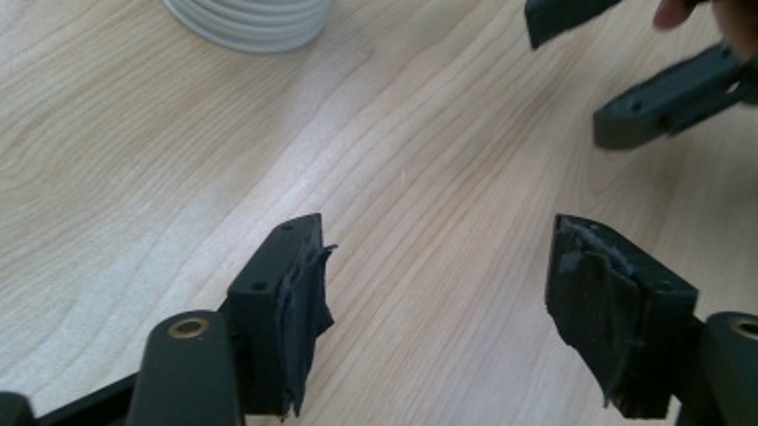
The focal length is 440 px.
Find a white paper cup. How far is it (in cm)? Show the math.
Pixel: (250, 25)
Edge pixels: (187, 27), (322, 27)
Apparent size = 322 - 187 = 135 px
True size ≈ 5.3 cm
Distance = focal length * true size / apparent size = 440 * 5.3 / 135 = 17.3 cm
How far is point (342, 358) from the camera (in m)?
0.148
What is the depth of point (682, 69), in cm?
13.1
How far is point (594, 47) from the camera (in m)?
0.276
